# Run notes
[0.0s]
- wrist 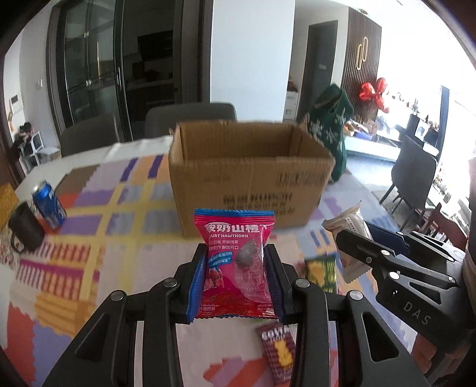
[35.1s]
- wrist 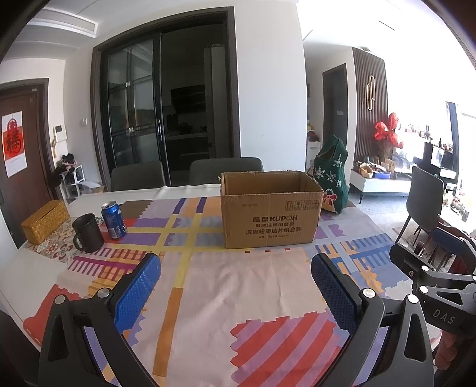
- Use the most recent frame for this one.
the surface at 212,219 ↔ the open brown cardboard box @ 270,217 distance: 23.5 cm
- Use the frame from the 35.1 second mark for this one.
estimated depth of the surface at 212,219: 57.6 cm
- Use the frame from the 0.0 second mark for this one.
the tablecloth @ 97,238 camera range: 28.1 cm
